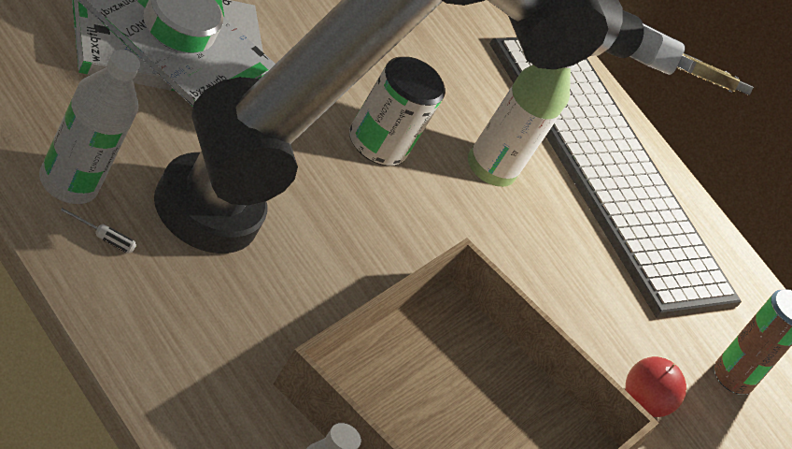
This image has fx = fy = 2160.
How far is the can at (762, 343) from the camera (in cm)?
234.0
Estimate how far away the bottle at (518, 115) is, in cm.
248.0
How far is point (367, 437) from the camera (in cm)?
210.9
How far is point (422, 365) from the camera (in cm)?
226.5
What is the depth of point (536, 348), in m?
2.330
